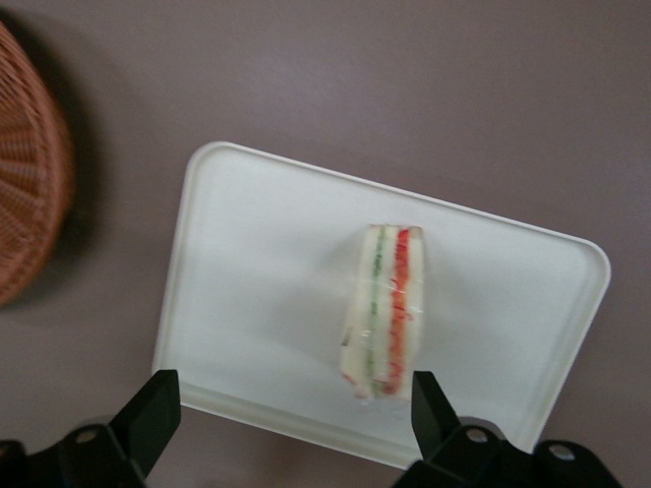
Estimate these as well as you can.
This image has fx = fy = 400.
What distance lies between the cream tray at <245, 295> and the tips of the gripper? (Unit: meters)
0.225 meters
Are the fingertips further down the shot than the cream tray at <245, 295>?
yes
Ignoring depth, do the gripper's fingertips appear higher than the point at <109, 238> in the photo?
no
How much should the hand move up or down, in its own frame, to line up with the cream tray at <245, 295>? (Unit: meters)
down by 0.027 meters
